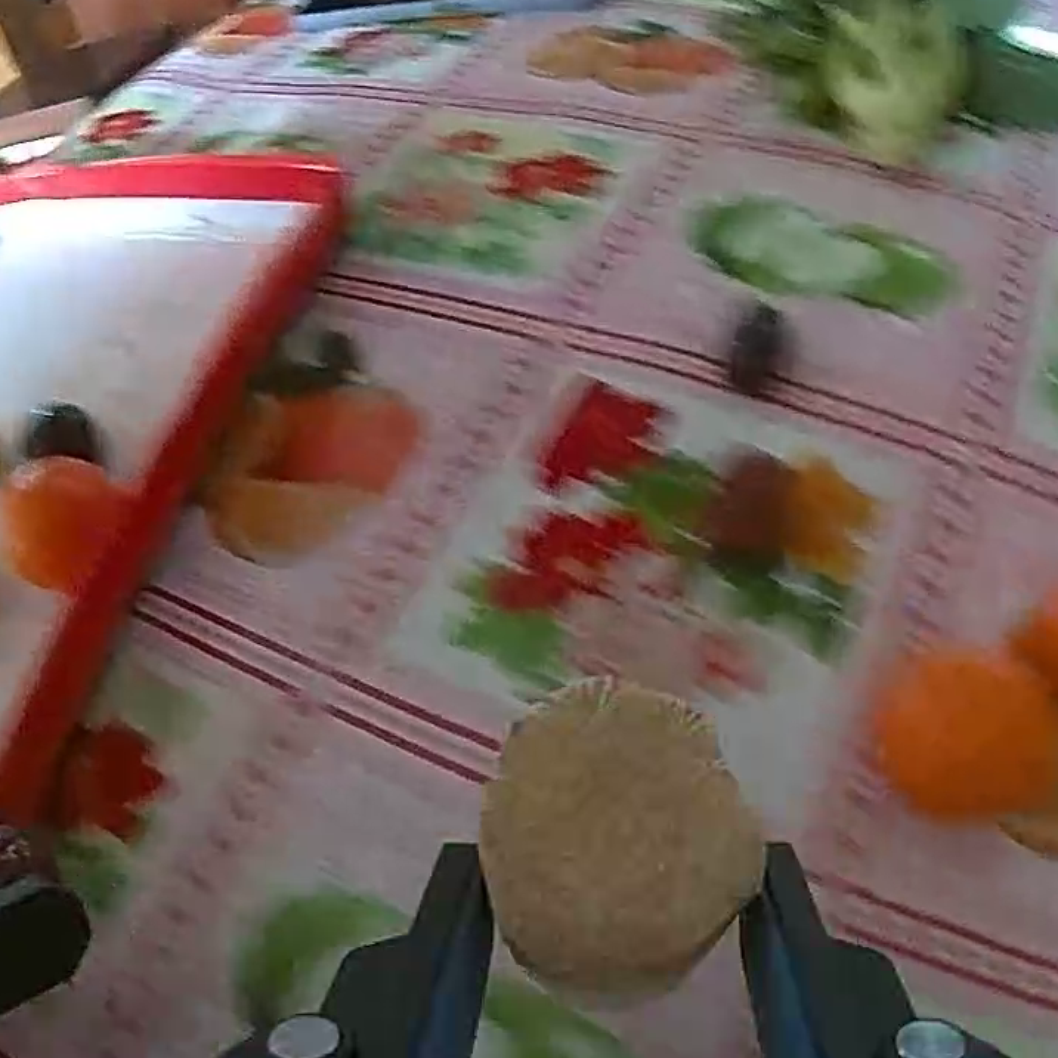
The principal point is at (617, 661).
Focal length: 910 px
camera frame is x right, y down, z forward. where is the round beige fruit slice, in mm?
(1, 21, 102)

